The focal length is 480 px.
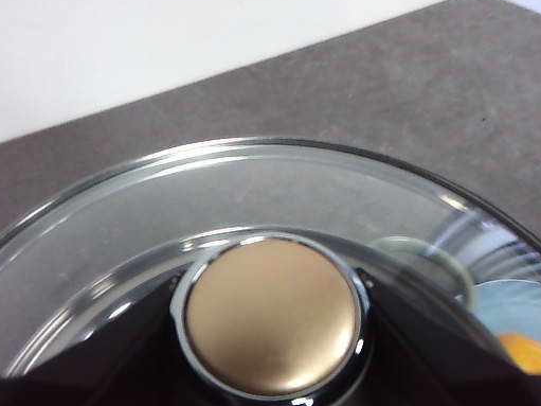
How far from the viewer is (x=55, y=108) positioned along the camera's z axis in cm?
58.3

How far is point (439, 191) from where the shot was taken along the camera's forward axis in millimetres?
183

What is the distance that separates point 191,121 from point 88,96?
0.131 meters

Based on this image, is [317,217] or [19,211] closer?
[317,217]

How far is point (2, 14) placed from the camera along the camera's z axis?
1.598 feet

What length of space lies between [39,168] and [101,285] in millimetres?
414

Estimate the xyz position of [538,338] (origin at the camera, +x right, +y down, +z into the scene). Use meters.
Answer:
(0.087, 0.044, 0.159)

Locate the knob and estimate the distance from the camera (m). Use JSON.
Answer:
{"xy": [271, 318], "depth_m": 0.097}

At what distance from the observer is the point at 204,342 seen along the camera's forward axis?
93mm

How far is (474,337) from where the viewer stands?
159mm

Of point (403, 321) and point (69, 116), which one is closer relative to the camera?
point (403, 321)

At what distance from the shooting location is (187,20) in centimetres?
61.0

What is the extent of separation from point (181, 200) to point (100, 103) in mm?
477

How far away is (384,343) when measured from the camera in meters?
0.109

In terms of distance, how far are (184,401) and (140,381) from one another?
0.012m

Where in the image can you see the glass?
[241, 189]

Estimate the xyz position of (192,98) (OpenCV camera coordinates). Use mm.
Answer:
(-105, -141, 639)

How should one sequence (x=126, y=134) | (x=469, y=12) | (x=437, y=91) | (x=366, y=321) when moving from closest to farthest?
(x=366, y=321) < (x=126, y=134) < (x=437, y=91) < (x=469, y=12)

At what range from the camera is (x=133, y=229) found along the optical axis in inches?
7.27
